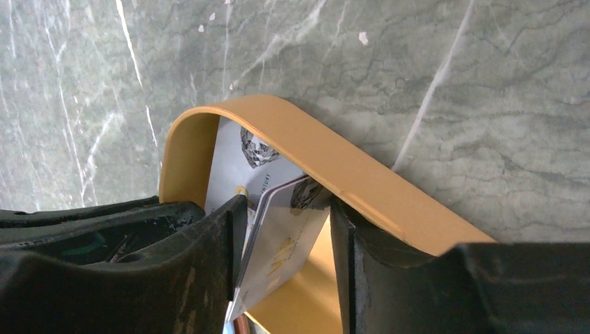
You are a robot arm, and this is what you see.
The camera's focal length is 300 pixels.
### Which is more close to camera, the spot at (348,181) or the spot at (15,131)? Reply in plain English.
Weighing the spot at (348,181) against the spot at (15,131) for camera distance, the nearer is the spot at (348,181).

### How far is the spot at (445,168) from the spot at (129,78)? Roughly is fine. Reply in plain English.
Going straight from the spot at (445,168) to the spot at (129,78) covers 212 mm.

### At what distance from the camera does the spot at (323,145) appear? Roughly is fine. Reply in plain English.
The picture puts the spot at (323,145) at a depth of 119 mm.

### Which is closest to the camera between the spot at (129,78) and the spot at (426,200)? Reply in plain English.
Out of the spot at (129,78) and the spot at (426,200), closest to the camera is the spot at (426,200).

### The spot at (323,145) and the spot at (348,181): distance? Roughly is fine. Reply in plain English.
The distance from the spot at (323,145) to the spot at (348,181) is 20 mm.

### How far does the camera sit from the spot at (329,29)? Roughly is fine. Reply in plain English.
From where the picture was taken, the spot at (329,29) is about 130 mm away.

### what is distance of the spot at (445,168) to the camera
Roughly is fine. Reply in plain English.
Measured from the camera, the spot at (445,168) is 126 mm away.

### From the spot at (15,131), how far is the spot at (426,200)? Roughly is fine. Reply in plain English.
Going straight from the spot at (15,131) to the spot at (426,200) covers 468 mm.

